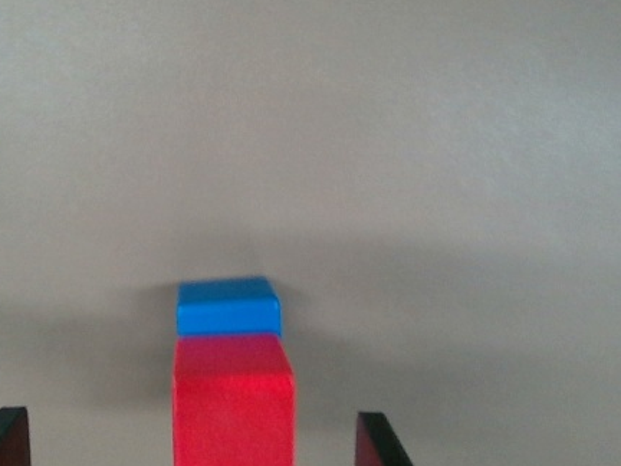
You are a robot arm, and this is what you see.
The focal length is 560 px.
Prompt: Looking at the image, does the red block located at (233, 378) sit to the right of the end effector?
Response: Yes

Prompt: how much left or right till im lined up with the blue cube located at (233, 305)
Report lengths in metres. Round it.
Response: About 0.01 m to the right.

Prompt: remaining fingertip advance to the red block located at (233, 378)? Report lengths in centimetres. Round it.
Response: 5 cm.

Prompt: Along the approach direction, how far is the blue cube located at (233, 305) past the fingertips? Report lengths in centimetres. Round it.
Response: 10 cm.

